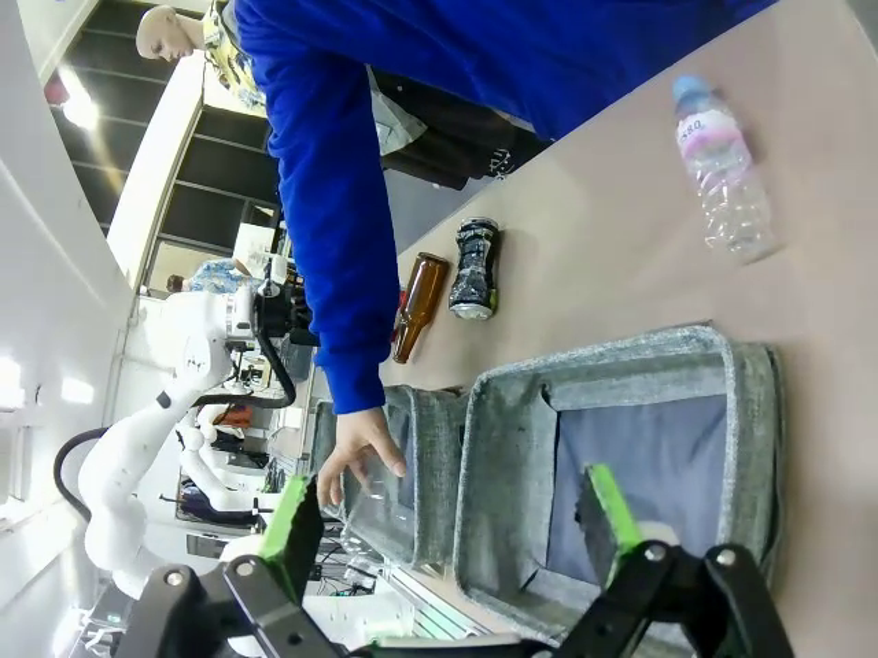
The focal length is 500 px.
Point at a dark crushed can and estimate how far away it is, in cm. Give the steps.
Pixel: (476, 267)
Opposite edges: (472, 318), (478, 218)
Span in the image = sqrt((478 - 472)^2 + (318 - 218)^2) = 100 px
Real span: about 13.5 cm
Depth = focal length * real span / span in the image = 500 * 13.5 / 100 = 67.5 cm
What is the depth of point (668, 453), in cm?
35.0
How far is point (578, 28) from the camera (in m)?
0.413
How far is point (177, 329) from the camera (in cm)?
77.8
